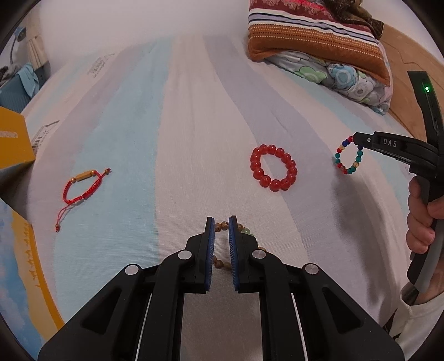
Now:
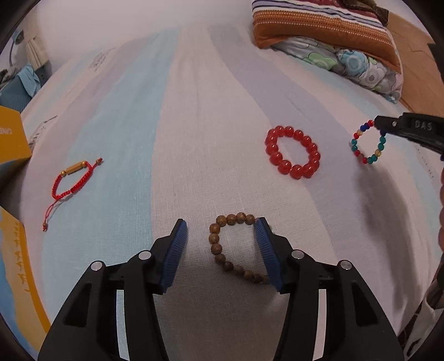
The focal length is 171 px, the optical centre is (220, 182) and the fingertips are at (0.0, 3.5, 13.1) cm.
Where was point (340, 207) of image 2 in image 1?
[313, 214]
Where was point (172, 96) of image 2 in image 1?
[169, 110]
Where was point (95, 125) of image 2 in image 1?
[99, 135]
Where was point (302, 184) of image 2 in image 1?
[279, 195]
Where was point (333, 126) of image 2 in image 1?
[314, 142]
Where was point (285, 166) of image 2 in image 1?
[265, 180]
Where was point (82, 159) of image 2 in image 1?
[91, 168]
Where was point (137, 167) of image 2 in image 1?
[141, 177]
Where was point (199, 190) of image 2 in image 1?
[195, 199]
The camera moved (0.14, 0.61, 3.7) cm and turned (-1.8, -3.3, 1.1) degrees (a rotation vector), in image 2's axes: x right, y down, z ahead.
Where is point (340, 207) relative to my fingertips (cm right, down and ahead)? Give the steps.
In image 1: (313, 214)
Lens distortion: too large to triangulate
Depth by eye ≈ 14.6 cm
Right of the camera ≈ 12.6 cm
Down from the camera ≈ 2.6 cm
From the fingertips = (right, down, depth) − fingertips = (12.6, 2.6, 14.6) − (0.0, 3.5, 13.1) = (12.6, -0.9, 1.5) cm
Between the fingers? no
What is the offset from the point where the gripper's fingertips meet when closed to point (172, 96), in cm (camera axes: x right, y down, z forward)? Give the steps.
In image 1: (169, 110)
Lens distortion: too large to triangulate
Depth by eye ≈ 25.7 cm
Right of the camera ≈ -8.2 cm
Down from the camera ≈ -14.7 cm
From the fingertips = (right, down, depth) − fingertips = (-8.2, -14.7, 25.7) − (0.0, 3.5, 13.1) = (-8.2, -18.2, 12.6) cm
Between the fingers? no
